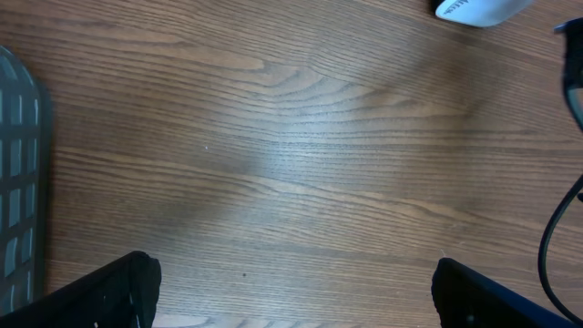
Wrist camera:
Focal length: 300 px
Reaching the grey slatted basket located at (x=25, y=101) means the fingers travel 7.9 inches to the left, 0.7 inches up and 5.9 inches forward.
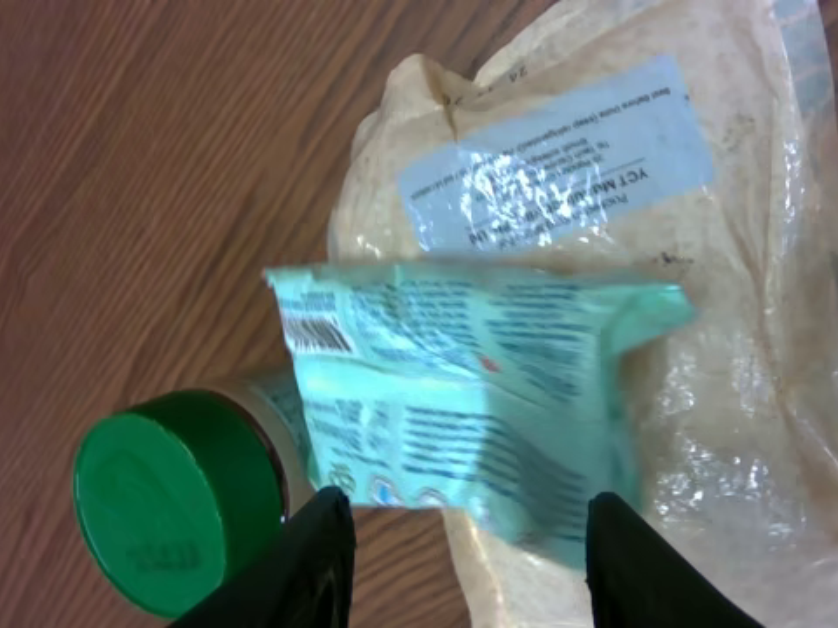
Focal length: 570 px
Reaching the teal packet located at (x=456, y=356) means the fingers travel 0.3 inches to the left, 0.1 inches up and 2.0 inches forward.
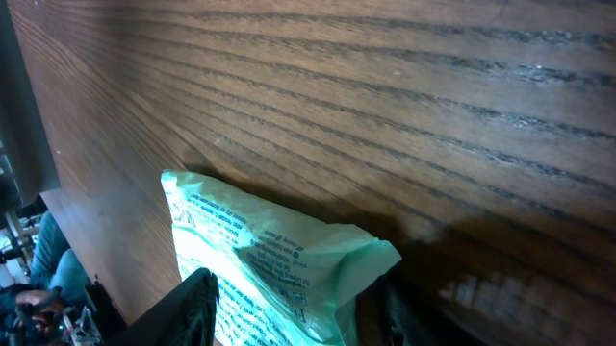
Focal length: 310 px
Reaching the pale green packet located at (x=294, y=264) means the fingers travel 0.1 inches to the left, 0.4 inches up and 0.0 inches back.
